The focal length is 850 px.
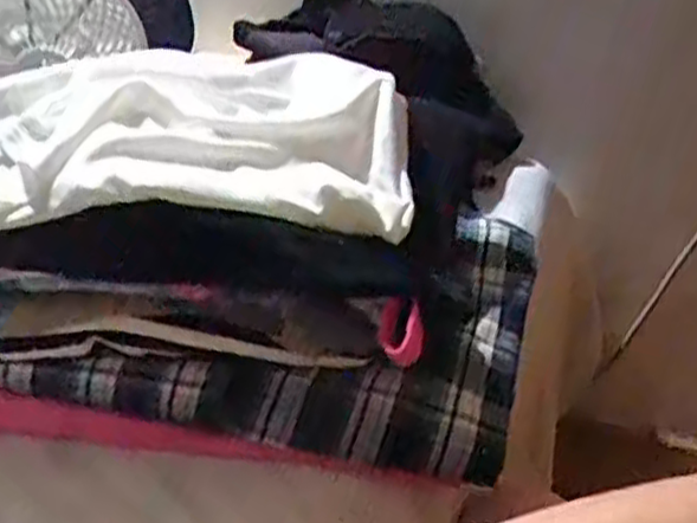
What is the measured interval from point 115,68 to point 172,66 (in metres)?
0.033

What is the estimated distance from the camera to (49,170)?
444 millimetres

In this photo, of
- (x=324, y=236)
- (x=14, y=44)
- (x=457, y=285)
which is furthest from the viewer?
(x=14, y=44)

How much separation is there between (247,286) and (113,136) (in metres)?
0.109

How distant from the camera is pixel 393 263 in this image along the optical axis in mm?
458

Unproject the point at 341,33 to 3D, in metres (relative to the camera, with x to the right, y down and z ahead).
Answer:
(-0.007, -0.216, 0.811)

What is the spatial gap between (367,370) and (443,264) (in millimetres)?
86

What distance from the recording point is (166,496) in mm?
451

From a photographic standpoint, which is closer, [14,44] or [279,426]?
[279,426]

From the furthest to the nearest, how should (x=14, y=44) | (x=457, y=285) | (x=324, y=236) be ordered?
(x=14, y=44), (x=457, y=285), (x=324, y=236)

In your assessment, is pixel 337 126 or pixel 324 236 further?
pixel 337 126

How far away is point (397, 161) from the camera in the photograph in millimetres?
506

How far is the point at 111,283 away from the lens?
0.459 metres

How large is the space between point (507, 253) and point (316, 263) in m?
0.176

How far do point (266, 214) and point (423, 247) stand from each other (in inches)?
3.92

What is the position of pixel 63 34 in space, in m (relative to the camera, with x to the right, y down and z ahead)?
(-0.223, -0.177, 0.672)

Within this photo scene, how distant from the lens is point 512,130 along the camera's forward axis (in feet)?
2.662

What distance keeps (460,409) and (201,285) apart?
15.8 cm

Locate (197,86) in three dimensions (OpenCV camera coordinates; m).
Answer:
(-0.089, -0.103, 0.506)

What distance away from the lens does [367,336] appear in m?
0.458

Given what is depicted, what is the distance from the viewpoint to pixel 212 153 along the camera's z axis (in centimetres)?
48.0

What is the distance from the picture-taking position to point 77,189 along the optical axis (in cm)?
43.5
